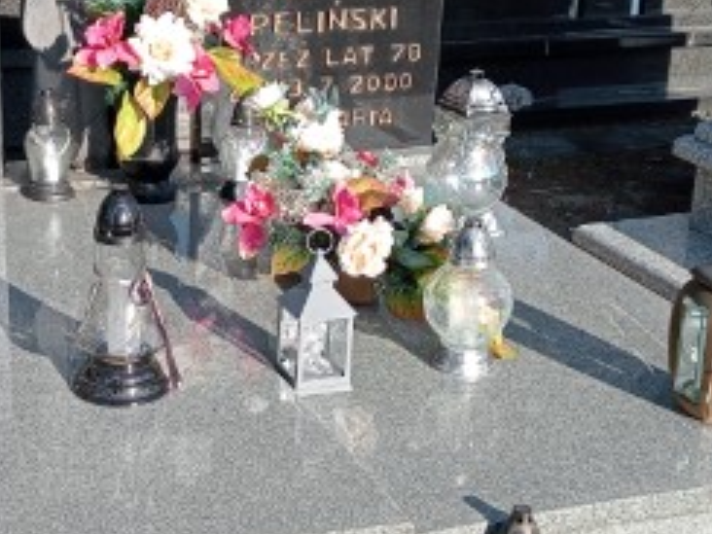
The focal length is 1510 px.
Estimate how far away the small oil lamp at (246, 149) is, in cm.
367.0
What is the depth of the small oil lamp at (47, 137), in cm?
349.8
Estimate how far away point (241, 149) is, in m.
3.60
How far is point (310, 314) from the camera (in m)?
2.45
